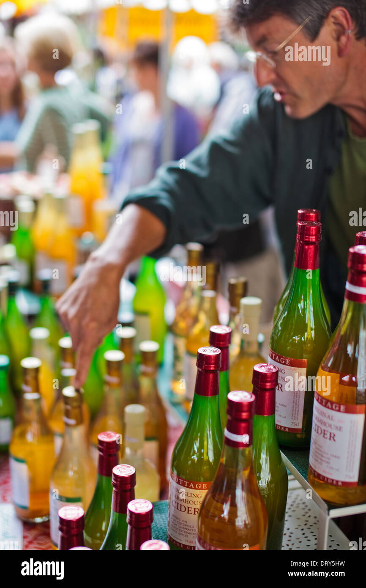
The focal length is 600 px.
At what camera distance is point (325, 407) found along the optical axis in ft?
2.35

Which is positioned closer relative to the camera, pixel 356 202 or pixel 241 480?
pixel 241 480

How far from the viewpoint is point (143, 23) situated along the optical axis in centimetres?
357

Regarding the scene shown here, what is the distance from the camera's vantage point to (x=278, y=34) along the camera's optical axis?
103 cm

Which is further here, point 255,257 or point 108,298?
point 255,257

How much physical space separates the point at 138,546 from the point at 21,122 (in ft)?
12.2

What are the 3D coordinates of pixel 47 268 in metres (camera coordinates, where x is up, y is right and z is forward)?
(0.09, -0.46, 2.04)

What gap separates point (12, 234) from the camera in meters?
2.42

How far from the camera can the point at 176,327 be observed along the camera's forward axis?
1680 millimetres

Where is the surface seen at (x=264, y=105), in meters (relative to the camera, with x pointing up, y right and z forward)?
(0.43, 0.19, 1.37)

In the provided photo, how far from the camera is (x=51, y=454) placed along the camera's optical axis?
1.28 meters

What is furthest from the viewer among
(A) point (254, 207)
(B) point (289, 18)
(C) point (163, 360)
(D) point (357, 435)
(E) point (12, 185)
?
(E) point (12, 185)

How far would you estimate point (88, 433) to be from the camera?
1.35 meters

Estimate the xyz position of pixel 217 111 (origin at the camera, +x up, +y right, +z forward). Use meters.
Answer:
(1.09, 0.21, 3.57)

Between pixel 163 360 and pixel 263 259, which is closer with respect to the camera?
pixel 163 360

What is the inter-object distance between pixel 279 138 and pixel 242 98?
5.45 feet

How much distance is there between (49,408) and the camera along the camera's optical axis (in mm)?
1526

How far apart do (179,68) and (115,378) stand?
4.27 meters

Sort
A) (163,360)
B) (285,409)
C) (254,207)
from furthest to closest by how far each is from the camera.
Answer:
(163,360), (254,207), (285,409)

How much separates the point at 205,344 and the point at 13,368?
67 centimetres

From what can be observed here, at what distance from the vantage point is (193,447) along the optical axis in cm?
87

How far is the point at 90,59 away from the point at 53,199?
11.9 feet
